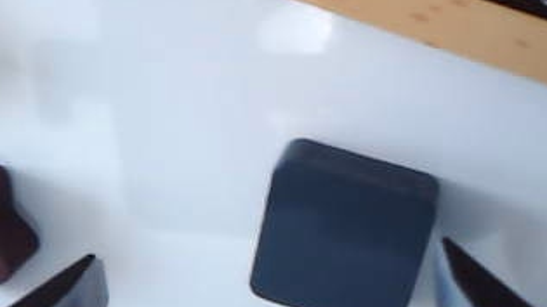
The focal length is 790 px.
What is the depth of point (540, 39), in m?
0.135
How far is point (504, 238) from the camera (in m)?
0.161
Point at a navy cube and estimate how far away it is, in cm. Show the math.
Pixel: (348, 222)
Endpoints: (267, 213), (421, 259)
Size in pixels = sqrt((421 - 267)**2 + (259 - 213)**2) = 161 px
Physical size ~ 3.1 cm
Depth = focal length * physical size / size in pixels = 790 * 3.1 / 161 = 15.2 cm
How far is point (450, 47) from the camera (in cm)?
14.1
